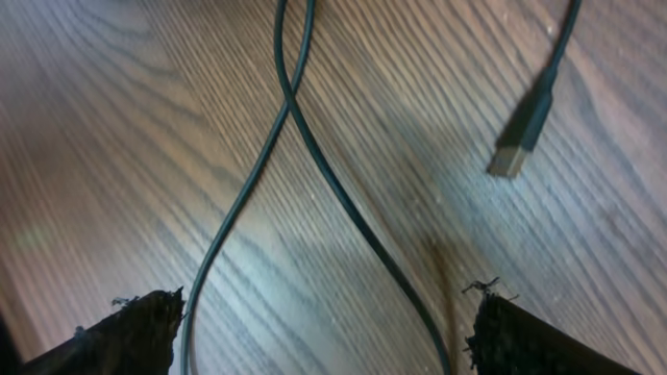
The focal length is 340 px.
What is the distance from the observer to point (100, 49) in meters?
0.209

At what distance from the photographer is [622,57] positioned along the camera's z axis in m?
0.137

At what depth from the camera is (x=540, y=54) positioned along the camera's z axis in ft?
0.475

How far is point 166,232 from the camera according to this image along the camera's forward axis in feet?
0.646

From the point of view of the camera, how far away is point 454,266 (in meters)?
0.155

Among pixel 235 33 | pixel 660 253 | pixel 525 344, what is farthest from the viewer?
pixel 235 33

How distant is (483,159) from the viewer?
152mm

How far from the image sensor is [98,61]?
0.688ft

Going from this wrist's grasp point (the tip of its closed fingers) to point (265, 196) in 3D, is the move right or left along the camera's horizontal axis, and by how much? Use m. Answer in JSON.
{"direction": "left", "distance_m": 0.034}

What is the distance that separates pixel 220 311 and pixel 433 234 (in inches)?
4.84

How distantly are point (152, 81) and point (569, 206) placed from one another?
22.6 centimetres

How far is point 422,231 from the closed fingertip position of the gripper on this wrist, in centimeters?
7.8

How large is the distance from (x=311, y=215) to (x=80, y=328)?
0.569 ft

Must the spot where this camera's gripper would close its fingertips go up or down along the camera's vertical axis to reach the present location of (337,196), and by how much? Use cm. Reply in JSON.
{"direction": "up", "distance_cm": 3.0}

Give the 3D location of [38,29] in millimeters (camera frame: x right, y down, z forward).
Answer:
(-195, -104, 223)

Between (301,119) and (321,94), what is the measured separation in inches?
0.63

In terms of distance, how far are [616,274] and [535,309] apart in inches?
1.36

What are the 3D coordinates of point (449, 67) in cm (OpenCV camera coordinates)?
(5.5, -5.5, 15.5)

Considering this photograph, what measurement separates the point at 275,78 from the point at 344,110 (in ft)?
0.137

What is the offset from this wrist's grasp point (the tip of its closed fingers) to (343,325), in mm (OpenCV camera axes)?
(7, 35, 74)

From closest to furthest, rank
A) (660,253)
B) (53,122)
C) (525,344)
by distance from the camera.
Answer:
(525,344), (660,253), (53,122)

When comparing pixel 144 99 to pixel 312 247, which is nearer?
pixel 312 247

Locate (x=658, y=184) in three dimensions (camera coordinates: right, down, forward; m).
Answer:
(0.131, 0.000, 0.134)

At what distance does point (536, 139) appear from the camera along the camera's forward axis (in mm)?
136

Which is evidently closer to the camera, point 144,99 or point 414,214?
point 414,214

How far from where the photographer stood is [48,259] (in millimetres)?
222

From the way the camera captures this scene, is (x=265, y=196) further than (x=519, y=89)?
Yes
